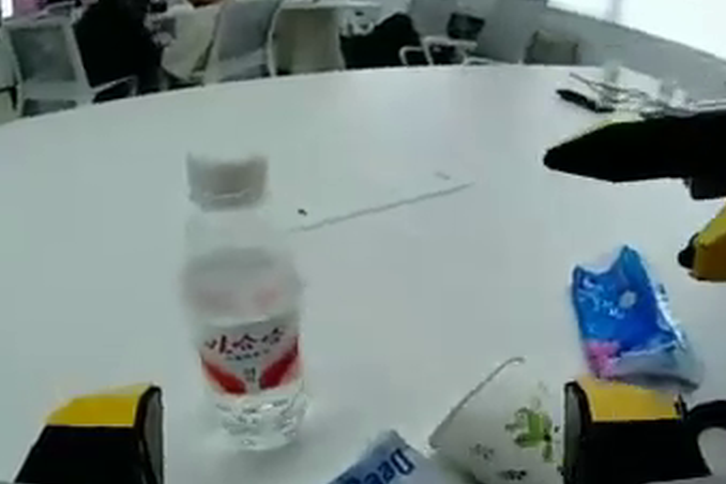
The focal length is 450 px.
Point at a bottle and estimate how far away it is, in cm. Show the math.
Pixel: (240, 281)
Edge pixels: (187, 303), (301, 299)
Apparent span = √((301 − 187)² + (303 − 299)²) = 114 px
Physical span ≈ 4.8 cm
Distance from the camera = focal length × physical span / apparent span = 450 × 4.8 / 114 = 18.9 cm
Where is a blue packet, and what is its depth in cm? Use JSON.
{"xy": [634, 343], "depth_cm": 28.4}
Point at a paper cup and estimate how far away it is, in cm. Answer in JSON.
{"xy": [502, 435], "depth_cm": 18.9}
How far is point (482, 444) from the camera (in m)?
0.191
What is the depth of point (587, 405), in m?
0.089
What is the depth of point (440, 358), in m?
0.306
